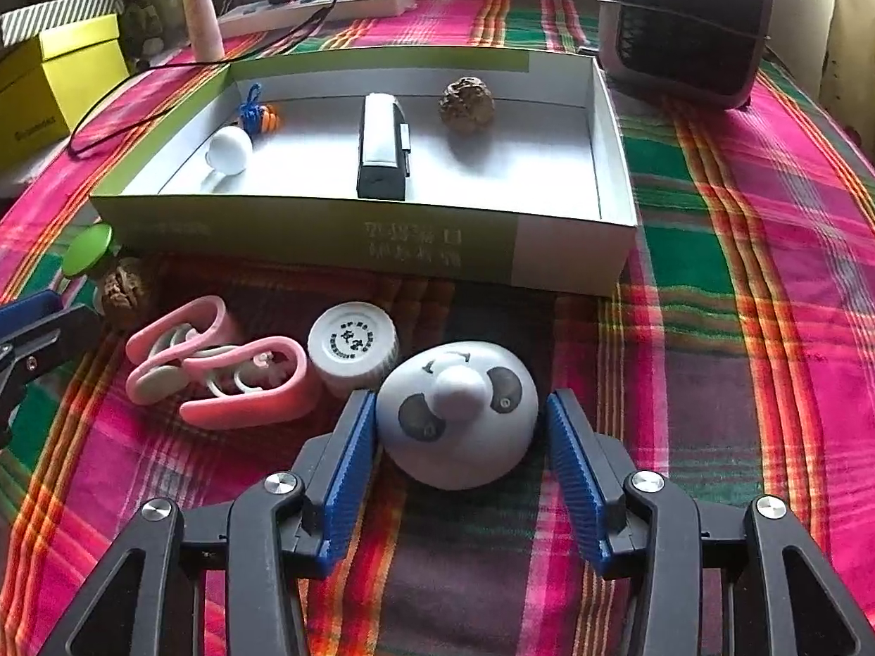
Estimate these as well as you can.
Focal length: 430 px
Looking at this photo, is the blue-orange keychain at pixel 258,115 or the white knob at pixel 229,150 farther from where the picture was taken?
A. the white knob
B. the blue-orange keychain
B. the blue-orange keychain
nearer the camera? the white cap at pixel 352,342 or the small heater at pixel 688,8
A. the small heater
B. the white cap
B. the white cap
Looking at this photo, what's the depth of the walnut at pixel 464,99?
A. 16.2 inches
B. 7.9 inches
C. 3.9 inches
B. 7.9 inches
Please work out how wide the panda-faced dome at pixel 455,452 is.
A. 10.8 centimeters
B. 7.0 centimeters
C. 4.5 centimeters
C. 4.5 centimeters
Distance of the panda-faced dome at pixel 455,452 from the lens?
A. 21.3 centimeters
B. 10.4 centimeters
B. 10.4 centimeters
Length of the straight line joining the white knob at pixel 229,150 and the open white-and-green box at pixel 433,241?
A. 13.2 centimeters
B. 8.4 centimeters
A. 13.2 centimeters
